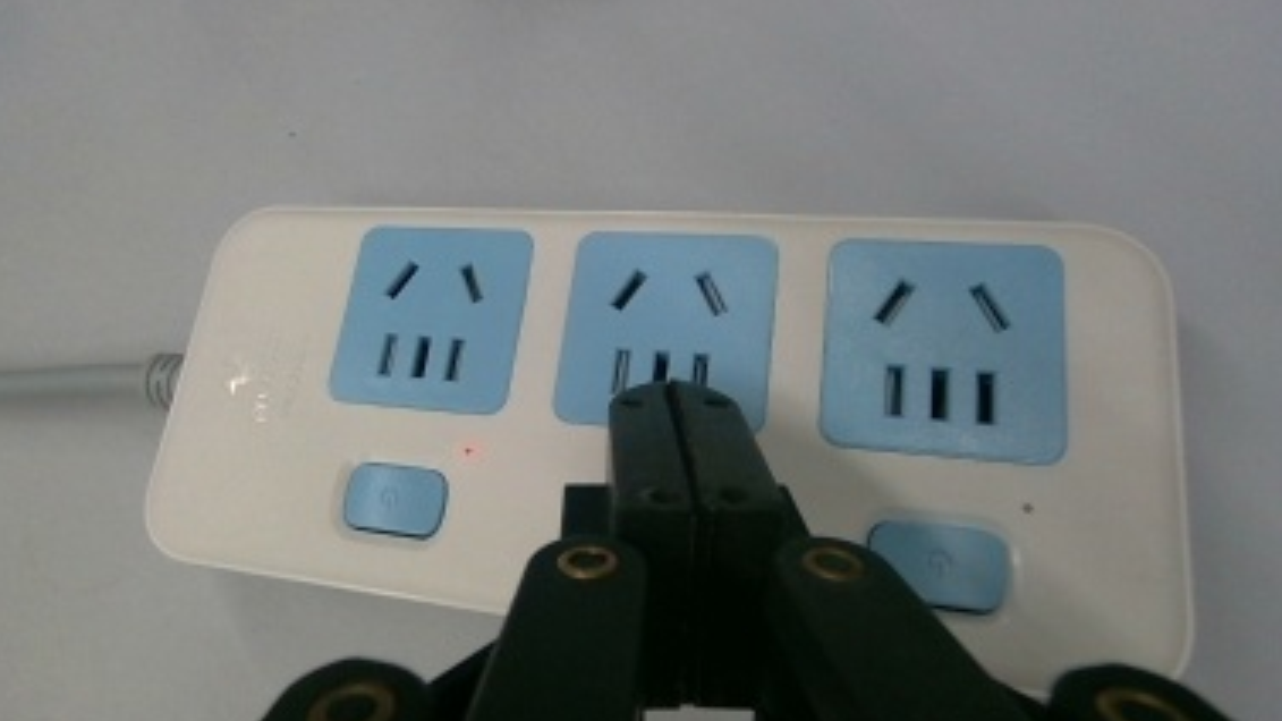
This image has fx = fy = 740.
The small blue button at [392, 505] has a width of 0.4 inches.
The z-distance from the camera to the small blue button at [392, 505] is 4.8 inches.
